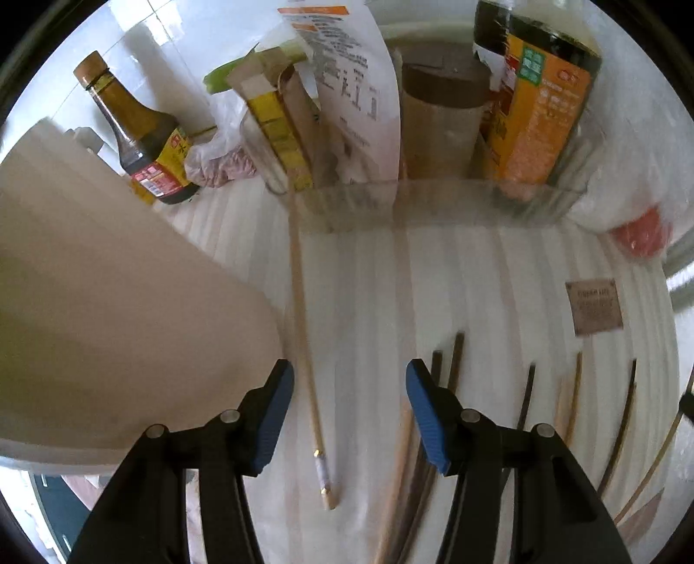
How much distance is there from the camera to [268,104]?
117 mm

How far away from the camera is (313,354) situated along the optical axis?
194 mm

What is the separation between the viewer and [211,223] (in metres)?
0.254

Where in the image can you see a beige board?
[109, 282]

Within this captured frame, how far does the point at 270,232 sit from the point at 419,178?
0.142 meters

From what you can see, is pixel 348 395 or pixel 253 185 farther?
pixel 253 185

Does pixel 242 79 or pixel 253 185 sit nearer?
pixel 242 79

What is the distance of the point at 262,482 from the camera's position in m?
0.163

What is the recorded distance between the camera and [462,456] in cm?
6.0

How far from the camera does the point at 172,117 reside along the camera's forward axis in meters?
0.199

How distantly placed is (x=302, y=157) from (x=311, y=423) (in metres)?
0.187

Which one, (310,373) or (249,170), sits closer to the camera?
(310,373)

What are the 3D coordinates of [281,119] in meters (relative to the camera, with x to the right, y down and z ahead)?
(-0.040, -0.103, 0.128)

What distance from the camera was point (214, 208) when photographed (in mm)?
260

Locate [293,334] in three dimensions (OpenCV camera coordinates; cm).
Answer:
(-4.4, 3.2, 20.2)

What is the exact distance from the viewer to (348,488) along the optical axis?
15.6cm

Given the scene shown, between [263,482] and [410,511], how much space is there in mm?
116

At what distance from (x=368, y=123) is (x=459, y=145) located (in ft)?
0.211
